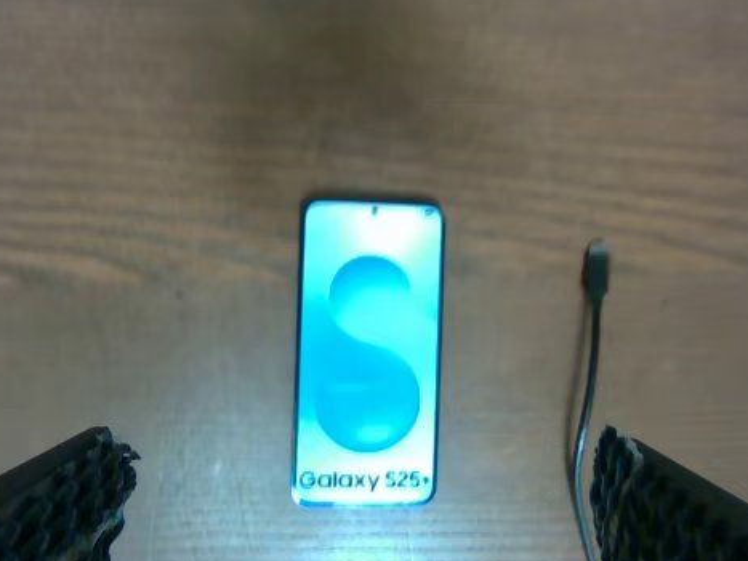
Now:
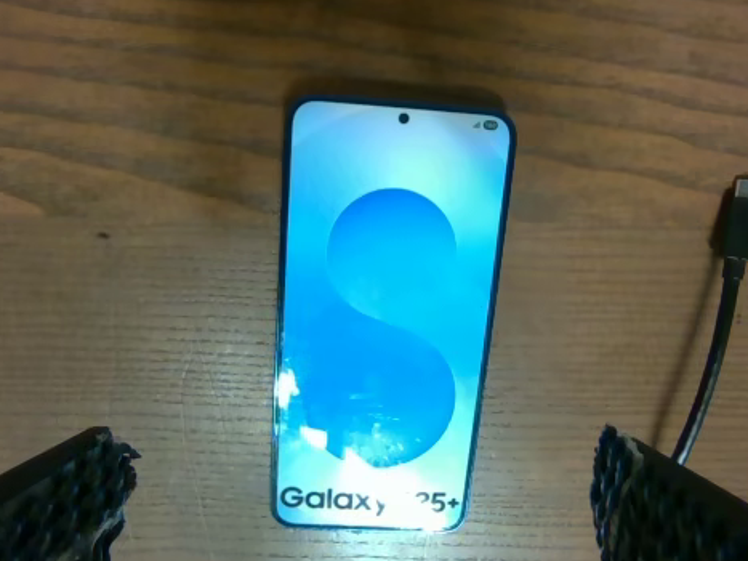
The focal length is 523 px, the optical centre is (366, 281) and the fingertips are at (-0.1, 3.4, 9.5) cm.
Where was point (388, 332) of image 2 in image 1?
[372, 350]
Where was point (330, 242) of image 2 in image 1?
[331, 291]
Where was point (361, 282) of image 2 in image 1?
[352, 317]
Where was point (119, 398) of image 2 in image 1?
[182, 410]
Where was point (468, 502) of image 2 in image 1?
[437, 480]
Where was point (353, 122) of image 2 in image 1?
[343, 214]
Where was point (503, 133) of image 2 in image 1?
[437, 217]
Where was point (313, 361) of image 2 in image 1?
[321, 373]
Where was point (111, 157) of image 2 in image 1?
[187, 243]
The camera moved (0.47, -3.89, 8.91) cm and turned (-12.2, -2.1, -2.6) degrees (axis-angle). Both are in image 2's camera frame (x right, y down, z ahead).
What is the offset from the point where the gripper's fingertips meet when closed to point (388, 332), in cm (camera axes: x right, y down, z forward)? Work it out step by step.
Same point in image 1: (372, 350)
Lens distortion: small
Corrected for the turn = (372, 350) rotated by (12.2, 2.1, 2.6) degrees = (391, 239)
Parallax in y = 239 - 332 = -93 px
Pixels from centre = 239 - 281 = -42 px
Depth = (focal length * move down - pixels from centre * move ahead) / parallax = (523 * (-3.89) - (-42) * 8.91) / (-93) = (-2034.47 - (-374.22)) / (-93) = -1660.25 / (-93) = 17.9 cm
Right of the camera = (x - centre x) * depth / focal length = (388 - 366) * 17.9 / 523 = 0.8 cm
Down from the camera = (y - centre y) * depth / focal length = (332 - 281) * 17.9 / 523 = 1.7 cm
Offset = (right, down, depth) - fingertips = (0.8, 1.7, 17.9) - (-0.1, 3.4, 9.5) = (0.9, -1.7, 8.4) cm
If I closed now, would that point be between the fingertips? no
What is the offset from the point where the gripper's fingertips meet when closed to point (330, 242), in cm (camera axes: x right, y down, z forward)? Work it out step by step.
Same point in image 1: (331, 291)
Lens distortion: small
Corrected for the turn = (331, 291) rotated by (12.2, 2.1, 2.6) degrees = (352, 177)
Parallax in y = 177 - 242 = -65 px
Pixels from centre = 177 - 281 = -104 px
Depth = (focal length * move down - pixels from centre * move ahead) / parallax = (523 * (-3.89) - (-104) * 8.91) / (-65) = (-2034.47 - (-926.64)) / (-65) = -1107.83 / (-65) = 17.0 cm
Right of the camera = (x - centre x) * depth / focal length = (330 - 366) * 17.0 / 523 = -1.2 cm
Down from the camera = (y - centre y) * depth / focal length = (242 - 281) * 17.0 / 523 = -1.3 cm
Offset = (right, down, depth) - fingertips = (-1.2, -1.3, 17.0) - (-0.1, 3.4, 9.5) = (-1.1, -4.7, 7.5) cm
If I closed now, would that point be between the fingertips? no
